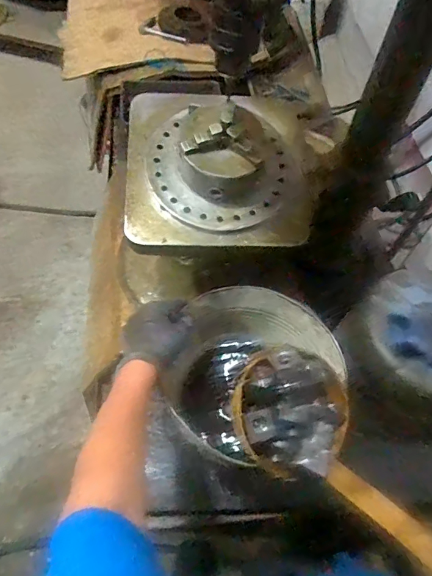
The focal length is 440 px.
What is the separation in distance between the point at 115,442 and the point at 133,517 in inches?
2.46

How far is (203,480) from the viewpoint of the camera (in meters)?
0.678

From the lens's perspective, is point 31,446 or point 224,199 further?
point 31,446

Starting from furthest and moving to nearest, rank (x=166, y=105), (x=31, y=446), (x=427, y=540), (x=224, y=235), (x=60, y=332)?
(x=60, y=332)
(x=31, y=446)
(x=166, y=105)
(x=224, y=235)
(x=427, y=540)

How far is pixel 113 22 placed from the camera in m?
1.209

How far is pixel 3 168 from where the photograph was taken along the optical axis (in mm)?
2164

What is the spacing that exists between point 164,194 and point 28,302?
132.0cm

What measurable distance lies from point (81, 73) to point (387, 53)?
0.922 meters

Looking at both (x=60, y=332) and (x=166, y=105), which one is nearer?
(x=166, y=105)

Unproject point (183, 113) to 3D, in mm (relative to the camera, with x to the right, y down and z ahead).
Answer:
(-48, -263, 656)

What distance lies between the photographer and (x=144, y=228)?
61.1 cm

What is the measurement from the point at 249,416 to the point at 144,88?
0.921 metres

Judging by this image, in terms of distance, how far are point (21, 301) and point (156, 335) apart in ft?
4.644

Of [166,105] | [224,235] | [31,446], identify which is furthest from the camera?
[31,446]

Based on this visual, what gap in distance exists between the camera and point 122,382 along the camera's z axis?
456mm

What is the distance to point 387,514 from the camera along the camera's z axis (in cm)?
42.4

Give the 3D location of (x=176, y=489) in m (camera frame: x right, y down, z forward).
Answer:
(-0.060, 0.307, 0.662)

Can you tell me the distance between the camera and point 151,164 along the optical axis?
0.634m

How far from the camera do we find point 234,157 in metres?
0.585

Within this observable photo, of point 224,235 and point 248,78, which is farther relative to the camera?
point 248,78

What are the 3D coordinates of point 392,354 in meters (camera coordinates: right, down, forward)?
(0.250, 0.094, 0.618)

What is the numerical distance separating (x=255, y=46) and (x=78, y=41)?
0.493 m

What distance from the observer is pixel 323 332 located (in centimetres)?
59.0
